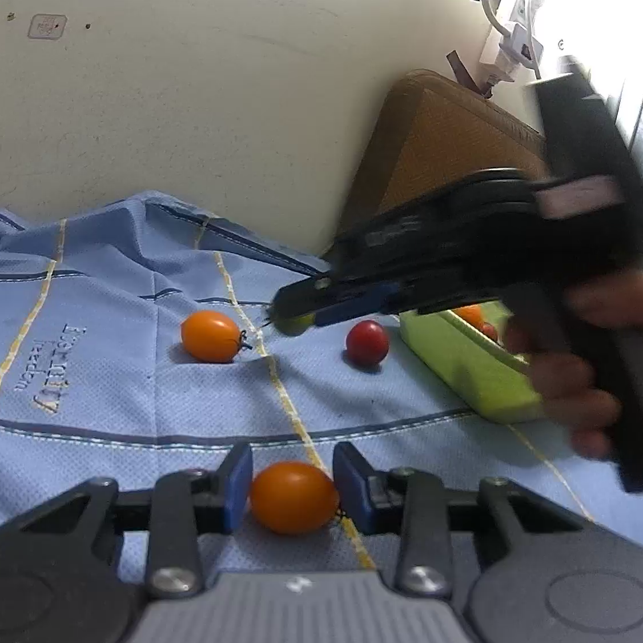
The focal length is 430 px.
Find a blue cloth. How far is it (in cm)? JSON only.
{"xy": [60, 418], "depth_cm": 17.0}
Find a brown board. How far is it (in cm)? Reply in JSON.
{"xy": [442, 150], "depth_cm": 44.3}
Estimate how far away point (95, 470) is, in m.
0.154
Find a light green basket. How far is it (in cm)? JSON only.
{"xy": [471, 367], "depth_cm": 26.4}
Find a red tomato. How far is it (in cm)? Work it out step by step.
Location: (367, 342)
Opposite edges: (349, 332), (384, 358)
Size in the image = sqrt((384 - 349)^2 + (358 - 332)^2) = 44 px
Physical size: about 3.0 cm
Depth = focal length * physical size / size in the image = 430 * 3.0 / 44 = 29.3 cm
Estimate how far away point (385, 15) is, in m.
0.346
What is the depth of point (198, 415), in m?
0.201
